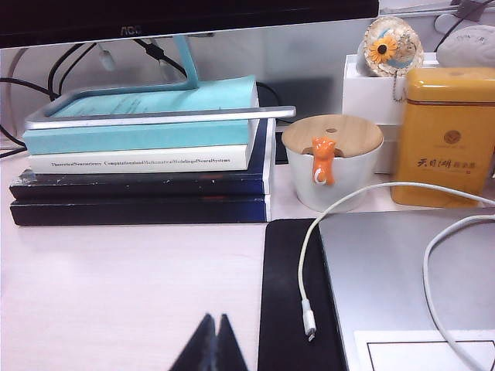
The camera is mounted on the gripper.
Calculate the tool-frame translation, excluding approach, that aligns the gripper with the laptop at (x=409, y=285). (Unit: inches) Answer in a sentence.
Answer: The sideways and vertical offset from the gripper's axis to the laptop at (x=409, y=285) is 4.8in to the right and 4.6in down.
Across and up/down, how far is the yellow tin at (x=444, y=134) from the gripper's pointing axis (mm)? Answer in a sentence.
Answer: The alignment correction needed for the yellow tin at (x=444, y=134) in the gripper's own frame is 187mm to the right and 54mm down.
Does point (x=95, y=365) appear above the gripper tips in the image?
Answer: Nope.
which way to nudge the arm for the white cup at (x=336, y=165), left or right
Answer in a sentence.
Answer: From the hand's current position, the white cup at (x=336, y=165) is to the right.
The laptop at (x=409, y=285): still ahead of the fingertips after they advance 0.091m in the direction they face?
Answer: yep
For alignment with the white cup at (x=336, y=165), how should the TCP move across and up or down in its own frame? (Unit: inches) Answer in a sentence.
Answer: To center the white cup at (x=336, y=165) on the tool axis, the gripper moves 3.3in to the right and 3.1in down.
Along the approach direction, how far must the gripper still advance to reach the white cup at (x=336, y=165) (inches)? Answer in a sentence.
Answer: In the gripper's forward direction, the gap from the tips to the white cup at (x=336, y=165) measures 9.3in.
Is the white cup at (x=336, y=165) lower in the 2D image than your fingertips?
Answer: Nope.
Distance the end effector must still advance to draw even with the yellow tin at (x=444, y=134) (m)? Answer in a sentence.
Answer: The forward distance from the fingertips along the tool axis to the yellow tin at (x=444, y=134) is 0.253m.
